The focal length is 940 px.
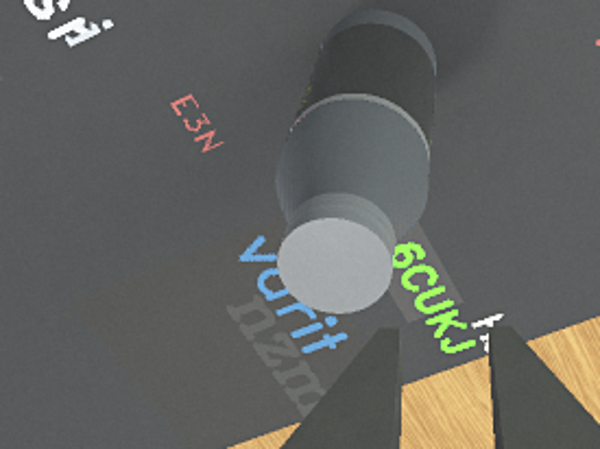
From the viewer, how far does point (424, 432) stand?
1589mm

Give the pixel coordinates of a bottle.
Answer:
(356, 162)

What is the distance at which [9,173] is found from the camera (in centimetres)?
41.3

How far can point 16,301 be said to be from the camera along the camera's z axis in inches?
17.69

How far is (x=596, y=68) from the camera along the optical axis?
347 mm
